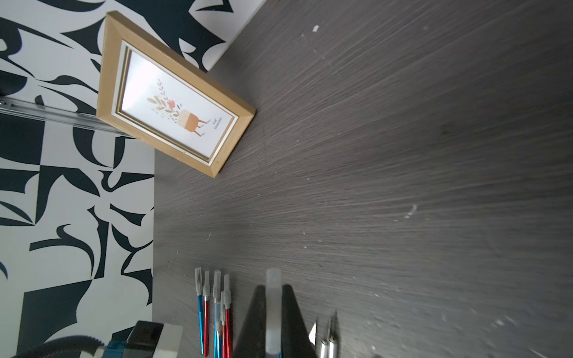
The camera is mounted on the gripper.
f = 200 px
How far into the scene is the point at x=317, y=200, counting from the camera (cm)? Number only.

22

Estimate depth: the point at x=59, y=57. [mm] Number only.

455

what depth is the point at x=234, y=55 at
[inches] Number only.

15

